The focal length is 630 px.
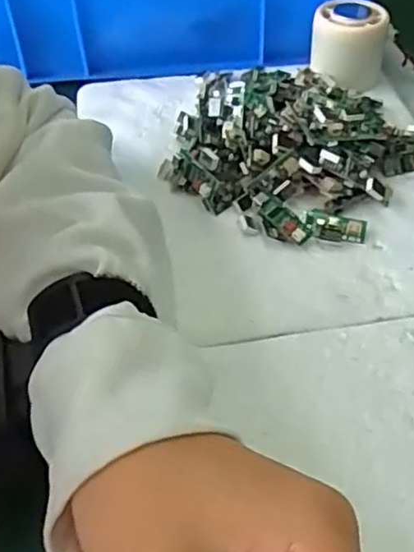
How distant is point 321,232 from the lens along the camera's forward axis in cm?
36.6

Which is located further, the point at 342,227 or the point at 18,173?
the point at 342,227

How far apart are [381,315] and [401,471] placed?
87 mm

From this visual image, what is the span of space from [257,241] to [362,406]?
116 mm

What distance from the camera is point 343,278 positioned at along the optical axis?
0.35m

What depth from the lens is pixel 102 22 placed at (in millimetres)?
500

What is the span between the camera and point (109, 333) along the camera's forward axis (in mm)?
231

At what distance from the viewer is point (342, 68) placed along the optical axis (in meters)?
0.48

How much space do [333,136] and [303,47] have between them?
0.558 feet

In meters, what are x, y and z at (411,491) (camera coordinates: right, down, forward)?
(0.085, 0.089, 0.269)

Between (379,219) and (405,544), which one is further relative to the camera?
(379,219)

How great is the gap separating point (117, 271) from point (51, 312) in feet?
0.10

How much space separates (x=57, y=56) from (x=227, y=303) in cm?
28.6

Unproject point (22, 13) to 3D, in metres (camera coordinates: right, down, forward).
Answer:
(-0.143, -0.203, 0.473)

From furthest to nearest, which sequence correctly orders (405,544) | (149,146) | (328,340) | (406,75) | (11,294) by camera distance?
(406,75) > (149,146) > (328,340) > (11,294) > (405,544)

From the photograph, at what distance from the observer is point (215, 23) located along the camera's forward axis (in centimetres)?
50.7

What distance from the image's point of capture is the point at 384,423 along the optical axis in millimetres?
290

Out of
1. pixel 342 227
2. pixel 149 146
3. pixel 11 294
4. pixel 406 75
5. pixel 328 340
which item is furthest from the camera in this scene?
pixel 406 75

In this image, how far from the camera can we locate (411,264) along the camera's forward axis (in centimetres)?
35.4

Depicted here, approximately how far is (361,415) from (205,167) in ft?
0.57

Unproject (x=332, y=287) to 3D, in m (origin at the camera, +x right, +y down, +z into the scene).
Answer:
(0.069, 0.006, 0.344)

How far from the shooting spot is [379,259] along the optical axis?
359mm
